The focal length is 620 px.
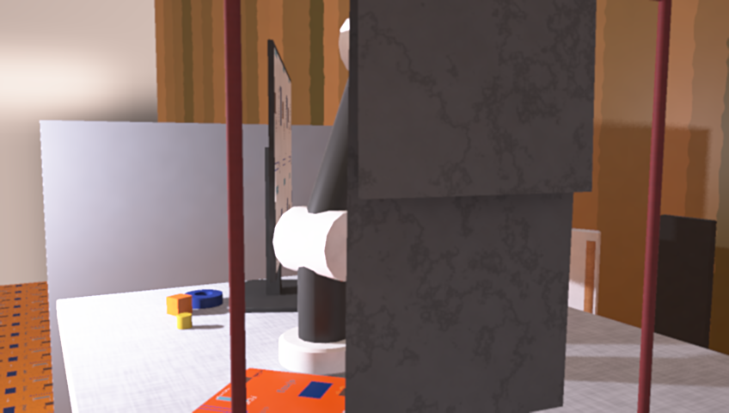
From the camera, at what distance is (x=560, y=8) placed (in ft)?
1.522

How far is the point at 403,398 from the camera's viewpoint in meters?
0.466

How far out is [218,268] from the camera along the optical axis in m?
1.511

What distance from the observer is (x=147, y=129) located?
1403mm

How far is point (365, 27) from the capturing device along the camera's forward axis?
405mm

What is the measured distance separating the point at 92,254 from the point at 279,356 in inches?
29.50

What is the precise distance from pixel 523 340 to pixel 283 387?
306 mm

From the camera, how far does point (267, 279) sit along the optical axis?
1134 mm

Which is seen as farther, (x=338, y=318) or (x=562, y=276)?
(x=338, y=318)

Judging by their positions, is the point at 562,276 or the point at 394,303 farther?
the point at 562,276

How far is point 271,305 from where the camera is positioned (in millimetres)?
1071

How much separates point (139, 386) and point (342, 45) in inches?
20.26

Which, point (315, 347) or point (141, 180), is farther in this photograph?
point (141, 180)

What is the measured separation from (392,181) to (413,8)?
117 mm

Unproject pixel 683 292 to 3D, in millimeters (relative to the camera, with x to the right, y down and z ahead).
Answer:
(1218, 330, 2368)

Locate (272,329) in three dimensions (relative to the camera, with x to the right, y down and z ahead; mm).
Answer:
(-144, 191, 966)

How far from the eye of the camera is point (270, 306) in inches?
41.71
